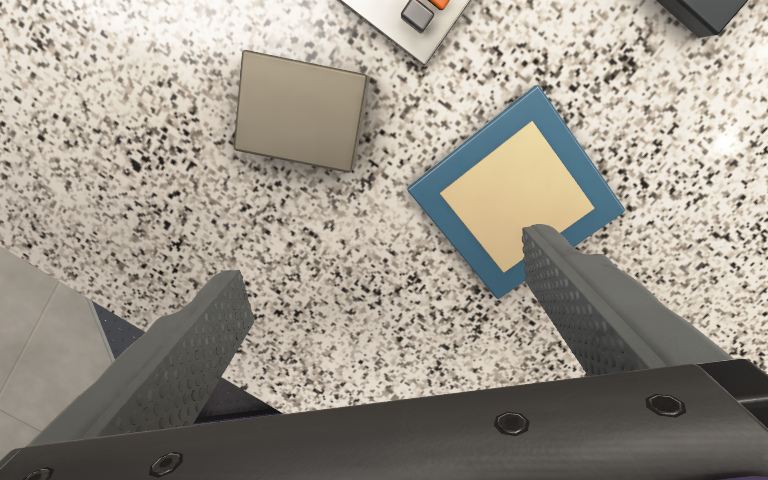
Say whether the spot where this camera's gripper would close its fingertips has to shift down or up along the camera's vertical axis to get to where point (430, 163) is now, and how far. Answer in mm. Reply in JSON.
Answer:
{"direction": "up", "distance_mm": 63}

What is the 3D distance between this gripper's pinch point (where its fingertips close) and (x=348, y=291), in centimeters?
14.6

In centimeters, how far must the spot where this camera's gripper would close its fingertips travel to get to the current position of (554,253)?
6.7

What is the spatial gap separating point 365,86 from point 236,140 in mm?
80

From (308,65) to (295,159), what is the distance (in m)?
0.052

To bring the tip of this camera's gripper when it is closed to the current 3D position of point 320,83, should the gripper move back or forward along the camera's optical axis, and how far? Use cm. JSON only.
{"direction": "forward", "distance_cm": 7.2}

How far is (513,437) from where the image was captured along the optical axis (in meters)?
0.062

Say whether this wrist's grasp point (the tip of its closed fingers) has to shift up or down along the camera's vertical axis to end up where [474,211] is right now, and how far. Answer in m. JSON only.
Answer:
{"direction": "up", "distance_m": 0.033}

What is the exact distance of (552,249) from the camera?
15.1 centimetres

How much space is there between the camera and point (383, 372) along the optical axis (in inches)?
13.66

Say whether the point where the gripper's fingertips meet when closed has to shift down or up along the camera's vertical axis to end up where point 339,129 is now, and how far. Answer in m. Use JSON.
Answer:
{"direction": "up", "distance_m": 0.077}

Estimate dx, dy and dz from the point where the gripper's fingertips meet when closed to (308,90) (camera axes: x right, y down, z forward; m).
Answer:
(-0.042, -0.098, 0.073)

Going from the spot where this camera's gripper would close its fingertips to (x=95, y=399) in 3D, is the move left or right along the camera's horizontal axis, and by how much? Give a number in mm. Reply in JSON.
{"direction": "left", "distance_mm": 67}

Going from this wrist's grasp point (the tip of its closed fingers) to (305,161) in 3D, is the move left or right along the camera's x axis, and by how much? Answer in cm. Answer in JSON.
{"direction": "left", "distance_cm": 4.5}

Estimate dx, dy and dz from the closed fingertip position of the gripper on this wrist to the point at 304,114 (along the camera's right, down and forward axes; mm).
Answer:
(-44, -85, 78)

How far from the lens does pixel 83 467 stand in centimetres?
7.1

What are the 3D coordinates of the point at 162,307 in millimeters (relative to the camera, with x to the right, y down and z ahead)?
(-160, 49, 335)

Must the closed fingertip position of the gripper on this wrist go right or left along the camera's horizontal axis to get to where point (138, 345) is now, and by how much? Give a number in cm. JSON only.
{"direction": "left", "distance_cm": 7.0}

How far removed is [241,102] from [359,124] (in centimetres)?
6.7

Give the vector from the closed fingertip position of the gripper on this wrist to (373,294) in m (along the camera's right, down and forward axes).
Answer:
(-0.007, 0.024, 0.142)
